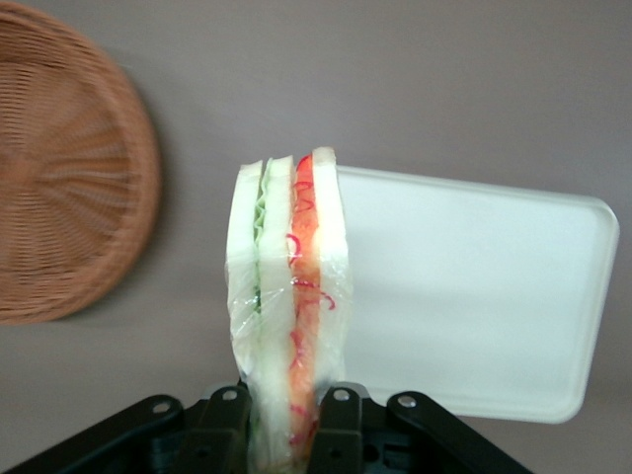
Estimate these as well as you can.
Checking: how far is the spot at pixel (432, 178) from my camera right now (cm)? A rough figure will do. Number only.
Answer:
43
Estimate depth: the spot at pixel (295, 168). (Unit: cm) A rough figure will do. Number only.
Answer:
16
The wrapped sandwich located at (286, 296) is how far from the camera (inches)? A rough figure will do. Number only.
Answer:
5
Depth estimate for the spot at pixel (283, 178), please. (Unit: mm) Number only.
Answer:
156
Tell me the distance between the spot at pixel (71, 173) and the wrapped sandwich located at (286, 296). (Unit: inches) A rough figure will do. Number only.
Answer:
14
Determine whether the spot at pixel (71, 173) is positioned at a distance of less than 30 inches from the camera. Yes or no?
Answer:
yes
